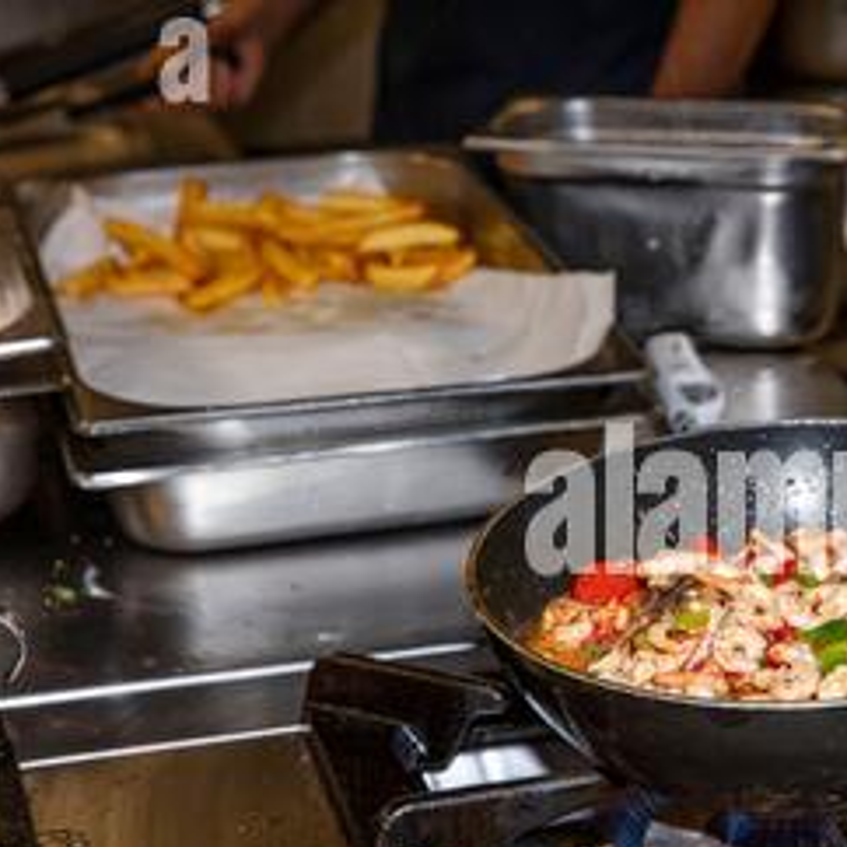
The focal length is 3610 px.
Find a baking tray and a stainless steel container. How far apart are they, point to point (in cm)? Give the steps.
Baking tray: pixel (344, 411), depth ≈ 200.6 cm
Stainless steel container: pixel (323, 481), depth ≈ 201.9 cm
Difference across the image ≈ 4.1 cm
Depth difference = 201.9 - 200.6 = 1.3 cm
Straight-line distance = √(difference across the image² + depth difference²) = √(4.1² + 1.3²) = 4.3 cm
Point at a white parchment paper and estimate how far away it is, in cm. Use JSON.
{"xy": [316, 334], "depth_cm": 219.7}
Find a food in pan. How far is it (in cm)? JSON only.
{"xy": [803, 614], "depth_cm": 176.5}
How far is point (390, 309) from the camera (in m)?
2.243
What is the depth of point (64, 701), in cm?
189.1
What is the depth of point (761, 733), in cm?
161.1
